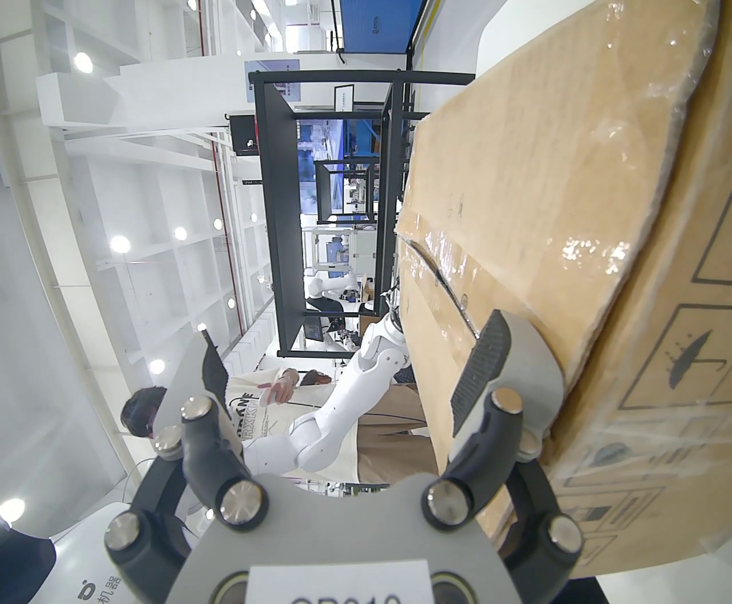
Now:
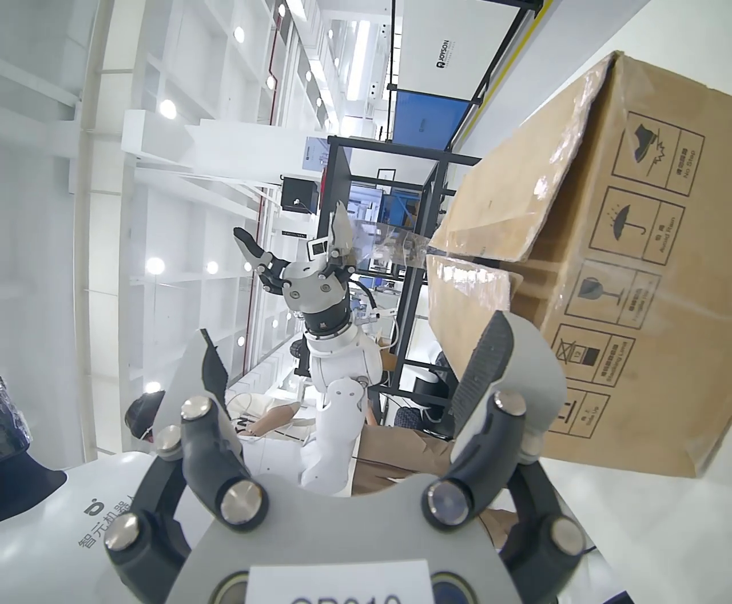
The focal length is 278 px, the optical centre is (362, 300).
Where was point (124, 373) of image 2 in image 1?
[123, 360]
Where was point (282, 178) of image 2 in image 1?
[228, 118]
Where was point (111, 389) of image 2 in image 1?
[116, 377]
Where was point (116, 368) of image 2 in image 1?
[114, 354]
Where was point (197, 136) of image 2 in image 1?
[121, 88]
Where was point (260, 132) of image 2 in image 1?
[191, 68]
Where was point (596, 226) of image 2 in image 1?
[638, 374]
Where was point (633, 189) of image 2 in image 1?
[726, 300]
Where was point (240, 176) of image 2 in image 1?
[182, 126]
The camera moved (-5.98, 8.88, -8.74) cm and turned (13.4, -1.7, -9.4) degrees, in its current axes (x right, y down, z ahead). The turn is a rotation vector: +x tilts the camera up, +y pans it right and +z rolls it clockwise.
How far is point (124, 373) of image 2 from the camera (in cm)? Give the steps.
In image 1: (123, 360)
Lens distortion: too large to triangulate
Depth ≈ 339.5 cm
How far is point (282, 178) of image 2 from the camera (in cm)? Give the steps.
In image 1: (228, 118)
Lens distortion: too large to triangulate
Depth ≈ 340.7 cm
